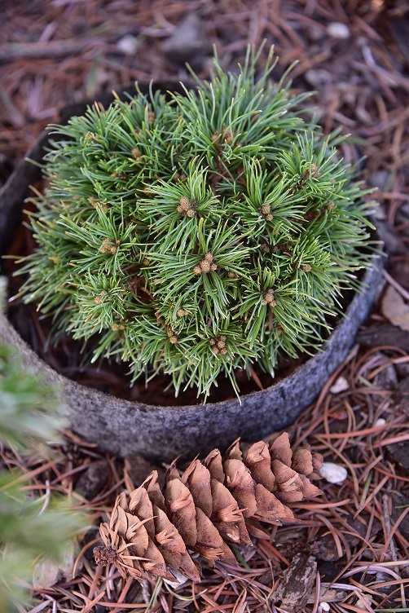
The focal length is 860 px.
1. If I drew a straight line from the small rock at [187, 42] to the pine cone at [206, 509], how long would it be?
The distance is about 21.8 cm.
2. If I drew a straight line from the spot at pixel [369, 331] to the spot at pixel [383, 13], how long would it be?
The distance is about 16.4 cm.
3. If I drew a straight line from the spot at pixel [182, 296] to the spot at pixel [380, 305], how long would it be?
The distance is about 9.9 cm.
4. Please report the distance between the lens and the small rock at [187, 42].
It's roughly 38.9 cm from the lens.
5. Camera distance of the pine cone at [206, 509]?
27.3 cm.
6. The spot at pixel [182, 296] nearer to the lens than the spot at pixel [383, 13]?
yes
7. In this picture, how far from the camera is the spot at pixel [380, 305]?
Roughly 33.5 cm from the viewpoint.
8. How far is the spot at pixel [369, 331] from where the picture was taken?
About 32.6 cm from the camera.
